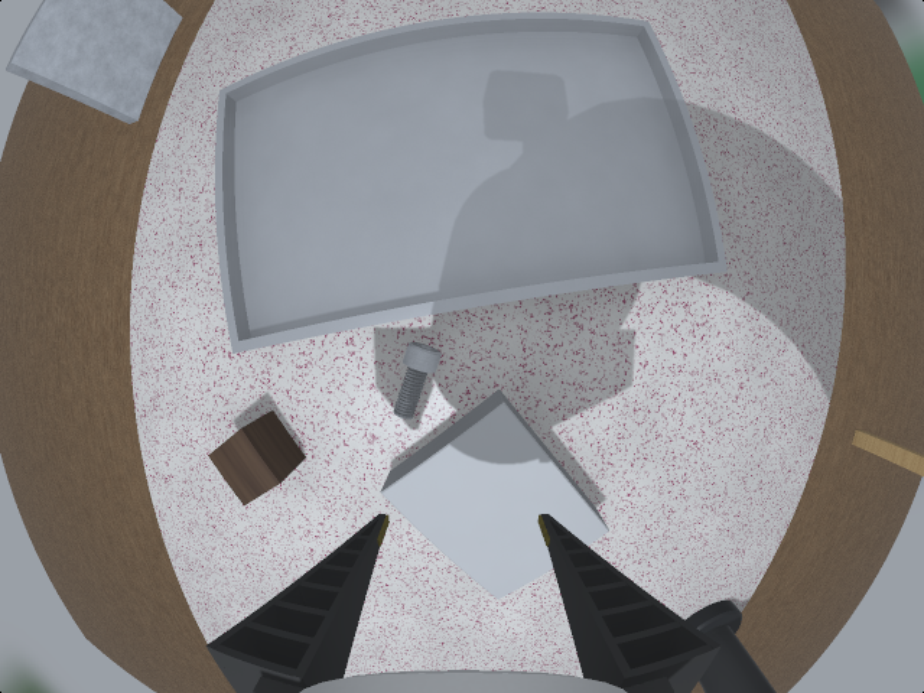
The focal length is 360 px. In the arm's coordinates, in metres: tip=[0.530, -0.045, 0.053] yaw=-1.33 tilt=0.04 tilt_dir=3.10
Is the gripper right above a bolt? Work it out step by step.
Bolt: pixel (415, 377)
Spot straight below the gripper: (464, 479)
Offset right in the image ≈ -0.027 m
Offset up in the image ≈ 0.051 m
Image right, in the arm's axes = (cos(yaw), sin(yaw)) = (cos(-1.33), sin(-1.33)) = (0.238, -0.971)
Image up, in the arm's axes = (-sin(yaw), cos(yaw)) = (0.971, 0.238)
Move = offset right · image right + offset up · image up = -0.027 · (0.238, -0.971) + 0.051 · (0.971, 0.238) = (0.043, 0.038) m
Target = tip + move = (0.530, -0.045) + (0.043, 0.038) = (0.573, -0.007) m
Length of the move = √(0.043² + 0.038²) = 0.057 m
Lined up (within 0.02 m)? 0.057 ≥ 0.02, so no
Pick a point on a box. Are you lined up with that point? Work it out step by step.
Box: pixel (491, 497)
Spot straight below the gripper: (464, 479)
Offset right in the image ≈ 0.015 m
Offset up in the image ≈ -0.011 m
Image right, in the arm's axes = (cos(yaw), sin(yaw)) = (cos(-1.33), sin(-1.33)) = (0.238, -0.971)
Image up, in the arm's axes = (-sin(yaw), cos(yaw)) = (0.971, 0.238)
Move = offset right · image right + offset up · image up = 0.015 · (0.238, -0.971) + (-0.011) · (0.971, 0.238) = (-0.007, -0.017) m
Target = tip + move = (0.530, -0.045) + (-0.007, -0.017) = (0.523, -0.062) m
Length of the move = √((-0.007)² + (-0.017)²) = 0.018 m
Lined up (within 0.02 m)? 0.018 < 0.02, so yes
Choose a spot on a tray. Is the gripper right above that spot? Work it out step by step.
Tray: pixel (455, 173)
Spot straight below the gripper: (464, 479)
Offset right in the image ≈ -0.005 m
Offset up in the image ≈ 0.163 m
Image right, in the arm's axes = (cos(yaw), sin(yaw)) = (cos(-1.33), sin(-1.33)) = (0.238, -0.971)
Image up, in the arm's axes = (-sin(yaw), cos(yaw)) = (0.971, 0.238)
Move = offset right · image right + offset up · image up = -0.005 · (0.238, -0.971) + 0.163 · (0.971, 0.238) = (0.157, 0.044) m
Target = tip + move = (0.530, -0.045) + (0.157, 0.044) = (0.687, -0.001) m
Length of the move = √(0.157² + 0.044²) = 0.163 m
Lined up (within 0.02 m)? 0.163 ≥ 0.02, so no
